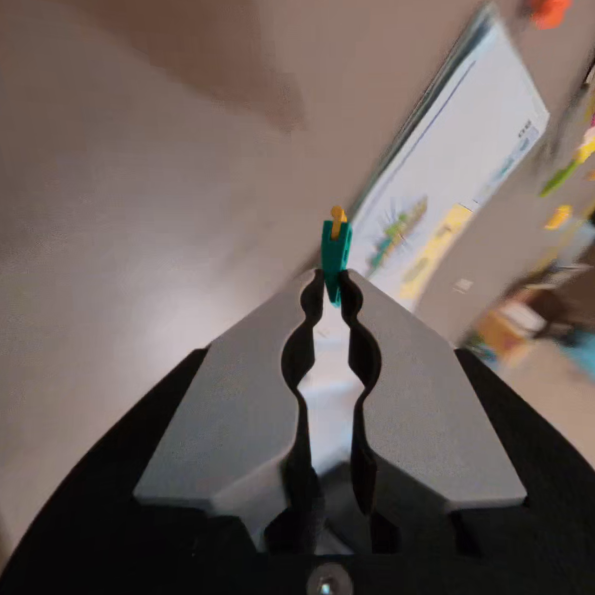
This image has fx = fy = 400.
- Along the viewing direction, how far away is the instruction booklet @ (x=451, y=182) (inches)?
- About 9.1 in.
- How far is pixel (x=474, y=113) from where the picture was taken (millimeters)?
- About 196 mm.
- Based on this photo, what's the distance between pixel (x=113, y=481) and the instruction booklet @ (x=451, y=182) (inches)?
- About 8.8 in.
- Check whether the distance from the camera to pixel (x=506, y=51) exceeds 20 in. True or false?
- False.
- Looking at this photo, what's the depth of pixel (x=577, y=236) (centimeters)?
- About 53.2 cm.
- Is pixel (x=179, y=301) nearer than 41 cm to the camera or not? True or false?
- True.
